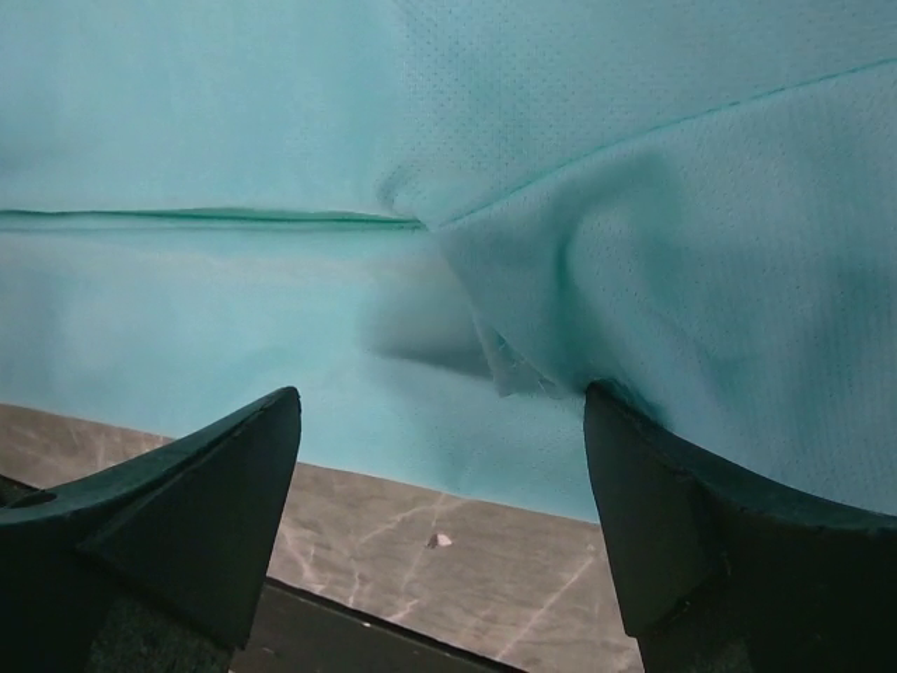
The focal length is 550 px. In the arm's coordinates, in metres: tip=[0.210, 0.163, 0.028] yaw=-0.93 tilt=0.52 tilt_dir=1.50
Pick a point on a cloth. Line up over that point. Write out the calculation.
Cloth: pixel (649, 182)
Where the gripper would land: (464, 369)
Offset right in the picture ≈ 0.043 m
Offset up in the picture ≈ 0.060 m
Picture right, in the arm's axes = (cos(yaw), sin(yaw)) = (cos(-0.93), sin(-0.93)) = (0.598, -0.802)
Picture up, in the arm's axes = (-sin(yaw), cos(yaw)) = (0.802, 0.598)
Move = offset right * picture right + offset up * picture up = 0.043 * (0.598, -0.802) + 0.060 * (0.802, 0.598) = (0.074, 0.001) m
Goal = tip + move = (0.210, 0.163) + (0.074, 0.001) = (0.284, 0.164) m
Distance to move = sqrt(0.074^2 + 0.001^2) = 0.074 m
Lined up before moving (within 0.02 m)? 0.074 >= 0.02, so no
